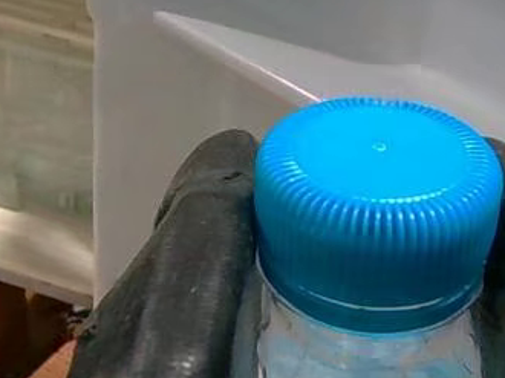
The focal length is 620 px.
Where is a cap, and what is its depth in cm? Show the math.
Pixel: (378, 192)
Endpoints: (255, 210), (498, 220)
Size in pixels = √((498 - 255)² + (220 - 210)²) = 243 px
True size ≈ 2.8 cm
Depth = focal length × true size / size in pixels = 620 × 2.8 / 243 = 7.1 cm
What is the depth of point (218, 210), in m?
0.070
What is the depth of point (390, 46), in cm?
29.1
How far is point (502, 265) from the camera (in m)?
0.072
